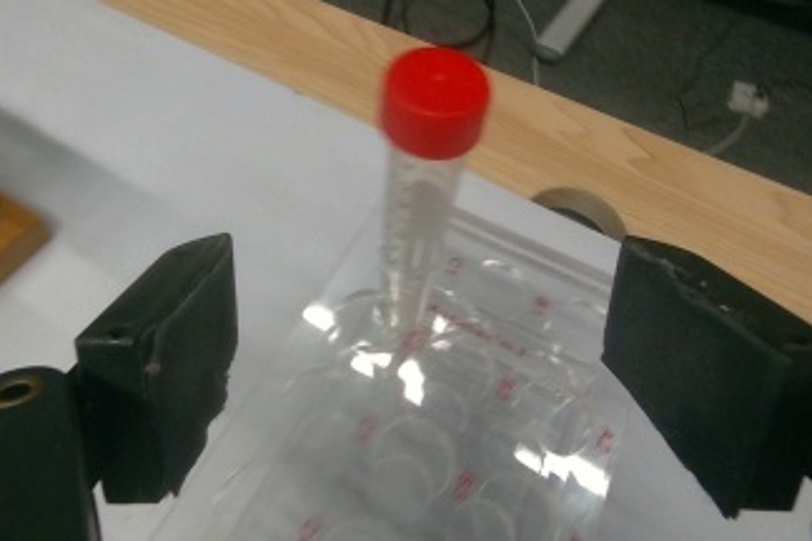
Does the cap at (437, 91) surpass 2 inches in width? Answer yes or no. no
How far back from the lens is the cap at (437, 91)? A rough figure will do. Roughly 4 inches.
